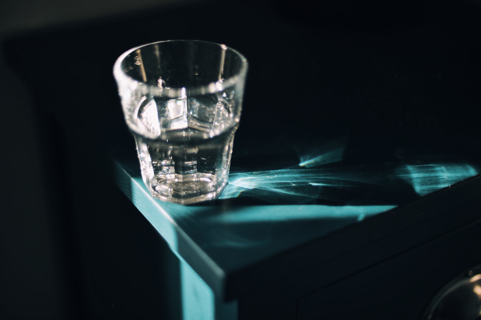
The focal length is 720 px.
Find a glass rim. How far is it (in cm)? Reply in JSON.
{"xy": [179, 90], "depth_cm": 43.4}
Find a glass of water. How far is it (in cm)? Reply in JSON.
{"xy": [183, 114], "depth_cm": 50.3}
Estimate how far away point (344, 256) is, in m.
0.461
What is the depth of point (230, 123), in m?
0.470
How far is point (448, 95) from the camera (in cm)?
60.4
